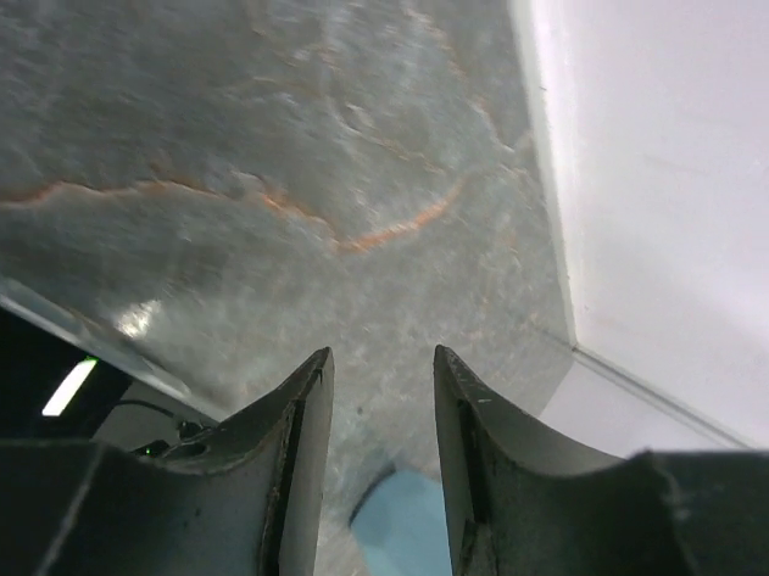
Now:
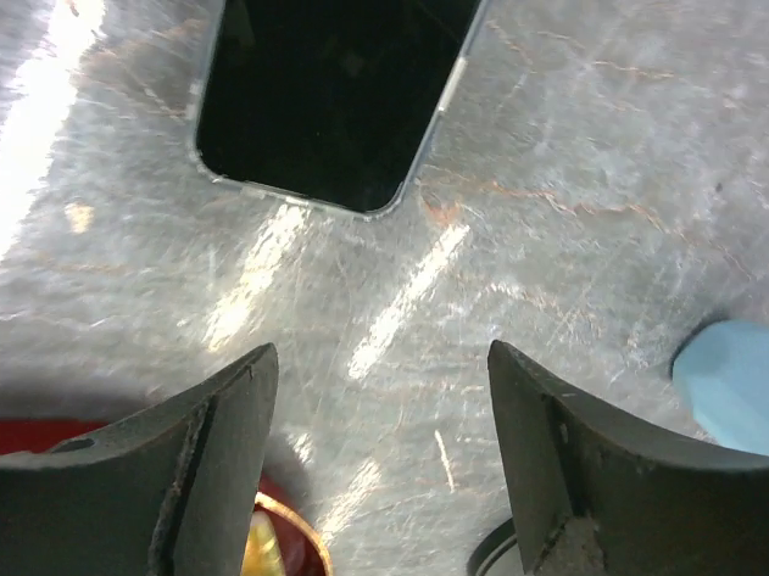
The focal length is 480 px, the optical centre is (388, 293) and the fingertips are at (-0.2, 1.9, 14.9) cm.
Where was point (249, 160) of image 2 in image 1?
out of view
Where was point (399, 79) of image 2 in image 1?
out of view
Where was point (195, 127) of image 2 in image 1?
out of view
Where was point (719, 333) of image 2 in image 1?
[381, 502]
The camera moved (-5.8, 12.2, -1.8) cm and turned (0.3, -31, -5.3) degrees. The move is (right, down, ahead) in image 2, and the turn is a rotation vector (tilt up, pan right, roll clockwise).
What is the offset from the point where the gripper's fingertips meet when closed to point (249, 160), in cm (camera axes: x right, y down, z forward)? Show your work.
In image 1: out of view, so can't triangulate
Depth by eye ≈ 14.6 cm
Right of the camera = (x − centre x) × depth / focal length = (249 − 388) × 14.6 / 480 = -4.2 cm
Down from the camera = (y − centre y) × depth / focal length = (160 − 293) × 14.6 / 480 = -4.0 cm
From the fingertips = (right, down, depth) − fingertips = (-4.2, -4.0, 14.6) − (-0.2, 1.9, 14.9) = (-4.0, -5.9, -0.3) cm
Would the fingertips close on that exact spot? no
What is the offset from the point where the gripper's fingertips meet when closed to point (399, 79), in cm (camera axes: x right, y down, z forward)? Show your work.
In image 1: out of view, so can't triangulate
Depth by eye ≈ 15.0 cm
Right of the camera = (x − centre x) × depth / focal length = (399 − 388) × 15.0 / 480 = 0.3 cm
Down from the camera = (y − centre y) × depth / focal length = (79 − 293) × 15.0 / 480 = -6.7 cm
From the fingertips = (right, down, depth) − fingertips = (0.3, -6.7, 15.0) − (-0.2, 1.9, 14.9) = (0.5, -8.6, 0.1) cm
Would the fingertips close on that exact spot? no
